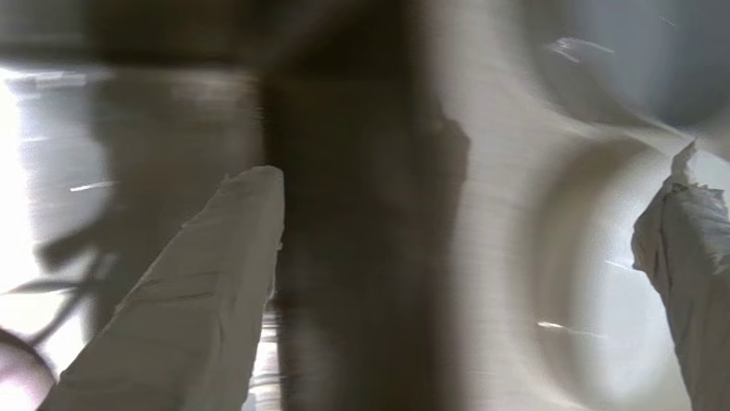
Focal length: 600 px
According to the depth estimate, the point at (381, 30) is 263 mm from the camera.
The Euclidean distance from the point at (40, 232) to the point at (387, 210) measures 234 mm.
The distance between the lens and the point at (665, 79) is 262 mm.
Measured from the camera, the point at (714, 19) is 271 mm away.
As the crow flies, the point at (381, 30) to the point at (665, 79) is 130 mm.
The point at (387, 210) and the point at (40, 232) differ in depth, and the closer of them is the point at (387, 210).
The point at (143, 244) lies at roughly 404 mm from the camera.
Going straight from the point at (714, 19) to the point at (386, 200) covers 176 mm.
